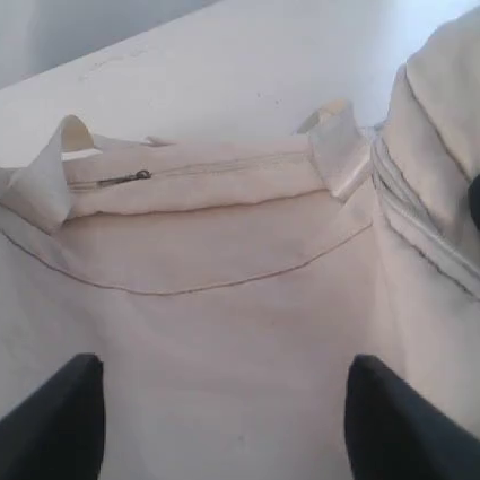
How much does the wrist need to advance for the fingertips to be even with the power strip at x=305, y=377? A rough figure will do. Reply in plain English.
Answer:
This photo doesn't show any power strip.
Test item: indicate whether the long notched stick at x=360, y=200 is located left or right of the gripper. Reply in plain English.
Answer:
No long notched stick in view, so I can't say.
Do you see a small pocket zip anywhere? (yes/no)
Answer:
Yes.
